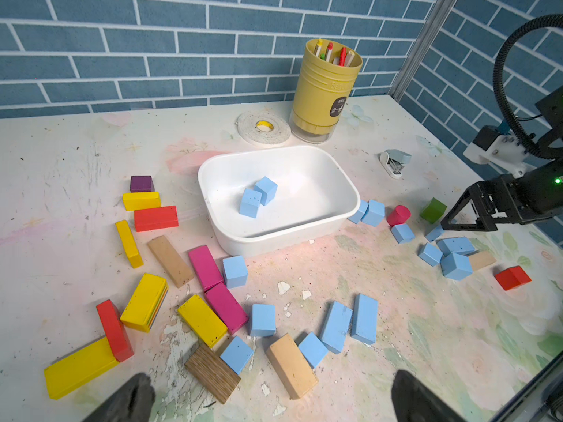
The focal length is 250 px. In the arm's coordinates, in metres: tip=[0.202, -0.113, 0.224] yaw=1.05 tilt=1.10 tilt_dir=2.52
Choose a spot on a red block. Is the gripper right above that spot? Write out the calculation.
Red block: pixel (113, 328)
Going straight down, the gripper lands at: (231, 406)
Offset right in the picture: about -0.133 m
Offset up in the picture: about 0.065 m
Picture right, in the arm's axes = (cos(yaw), sin(yaw)) = (cos(1.05), sin(1.05)) = (0.498, 0.867)
Picture up, in the arm's axes = (-sin(yaw), cos(yaw)) = (-0.867, 0.498)
Move = offset right * picture right + offset up * picture up = -0.133 * (0.498, 0.867) + 0.065 * (-0.867, 0.498) = (-0.123, -0.083) m
Target = tip + move = (0.202, -0.113) + (-0.123, -0.083) = (0.079, -0.196) m
Distance to move = sqrt((-0.123)^2 + (-0.083)^2) = 0.148 m
Lined up (within 0.02 m)? 0.148 >= 0.02, so no
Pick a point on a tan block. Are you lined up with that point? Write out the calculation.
Tan block: pixel (289, 363)
Going straight down, the gripper lands at: (231, 406)
Offset right in the picture: about 0.059 m
Offset up in the picture: about 0.037 m
Picture right, in the arm's axes = (cos(yaw), sin(yaw)) = (cos(1.05), sin(1.05)) = (0.498, 0.867)
Picture up, in the arm's axes = (-sin(yaw), cos(yaw)) = (-0.867, 0.498)
Move = offset right * picture right + offset up * picture up = 0.059 * (0.498, 0.867) + 0.037 * (-0.867, 0.498) = (-0.003, 0.070) m
Target = tip + move = (0.202, -0.113) + (-0.003, 0.070) = (0.199, -0.043) m
Distance to move = sqrt((-0.003)^2 + 0.070^2) = 0.070 m
Lined up (within 0.02 m)? 0.070 >= 0.02, so no
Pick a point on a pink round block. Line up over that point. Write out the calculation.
Pink round block: pixel (399, 215)
Going straight down, the gripper lands at: (231, 406)
Offset right in the picture: about 0.275 m
Offset up in the picture: about 0.270 m
Picture right, in the arm's axes = (cos(yaw), sin(yaw)) = (cos(1.05), sin(1.05)) = (0.498, 0.867)
Picture up, in the arm's axes = (-sin(yaw), cos(yaw)) = (-0.867, 0.498)
Move = offset right * picture right + offset up * picture up = 0.275 * (0.498, 0.867) + 0.270 * (-0.867, 0.498) = (-0.097, 0.373) m
Target = tip + move = (0.202, -0.113) + (-0.097, 0.373) = (0.105, 0.260) m
Distance to move = sqrt((-0.097)^2 + 0.373^2) = 0.385 m
Lined up before moving (within 0.02 m)? 0.385 >= 0.02, so no
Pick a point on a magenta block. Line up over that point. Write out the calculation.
Magenta block: pixel (221, 299)
Going straight down, the gripper lands at: (231, 406)
Offset right in the picture: about -0.024 m
Offset up in the picture: about 0.107 m
Picture right, in the arm's axes = (cos(yaw), sin(yaw)) = (cos(1.05), sin(1.05)) = (0.498, 0.867)
Picture up, in the arm's axes = (-sin(yaw), cos(yaw)) = (-0.867, 0.498)
Move = offset right * picture right + offset up * picture up = -0.024 * (0.498, 0.867) + 0.107 * (-0.867, 0.498) = (-0.105, 0.032) m
Target = tip + move = (0.202, -0.113) + (-0.105, 0.032) = (0.097, -0.081) m
Distance to move = sqrt((-0.105)^2 + 0.032^2) = 0.110 m
Lined up before moving (within 0.02 m)? 0.110 >= 0.02, so no
